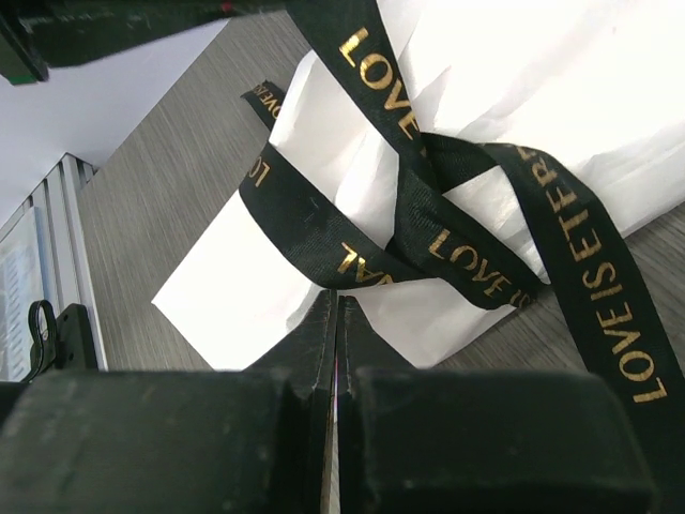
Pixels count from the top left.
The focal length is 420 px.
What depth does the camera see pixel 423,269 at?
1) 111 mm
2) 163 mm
2
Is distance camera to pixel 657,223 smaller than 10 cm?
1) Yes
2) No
2
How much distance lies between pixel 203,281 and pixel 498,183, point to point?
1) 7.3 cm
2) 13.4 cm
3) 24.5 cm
2
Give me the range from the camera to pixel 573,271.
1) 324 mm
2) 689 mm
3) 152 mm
3
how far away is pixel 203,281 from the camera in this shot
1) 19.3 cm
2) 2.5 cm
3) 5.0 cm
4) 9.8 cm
1
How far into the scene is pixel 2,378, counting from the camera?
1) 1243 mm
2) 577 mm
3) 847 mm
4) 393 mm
4
